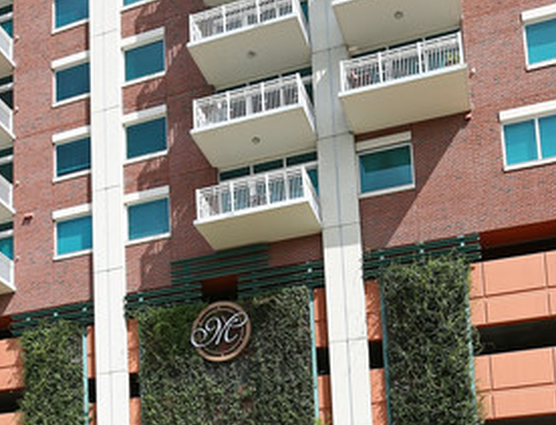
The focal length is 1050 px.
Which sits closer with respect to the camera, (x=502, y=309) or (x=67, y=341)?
(x=502, y=309)

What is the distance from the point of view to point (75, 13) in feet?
131

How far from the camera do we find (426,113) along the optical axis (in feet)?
104

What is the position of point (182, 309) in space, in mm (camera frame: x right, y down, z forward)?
(-3111, 3152, 33906)

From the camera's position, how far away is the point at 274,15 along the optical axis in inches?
1330

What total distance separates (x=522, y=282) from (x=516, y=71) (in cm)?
638

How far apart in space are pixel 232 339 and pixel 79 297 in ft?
22.0

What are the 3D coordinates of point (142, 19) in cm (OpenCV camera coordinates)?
(-490, -695, 3793)

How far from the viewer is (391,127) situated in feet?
106

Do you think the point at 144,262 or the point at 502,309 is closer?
the point at 502,309

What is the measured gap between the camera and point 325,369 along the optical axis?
32.3 m

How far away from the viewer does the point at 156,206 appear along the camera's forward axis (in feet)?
118

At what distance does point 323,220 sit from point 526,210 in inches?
245

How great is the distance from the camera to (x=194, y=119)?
34.4m

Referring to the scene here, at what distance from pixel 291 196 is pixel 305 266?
2388 mm

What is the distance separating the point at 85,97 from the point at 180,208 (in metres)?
6.42

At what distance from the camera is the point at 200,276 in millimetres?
34100

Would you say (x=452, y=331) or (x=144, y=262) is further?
(x=144, y=262)

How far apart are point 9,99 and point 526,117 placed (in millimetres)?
20604

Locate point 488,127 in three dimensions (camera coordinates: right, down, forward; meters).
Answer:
(6.27, -2.51, 31.26)

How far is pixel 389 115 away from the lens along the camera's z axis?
31.8 meters
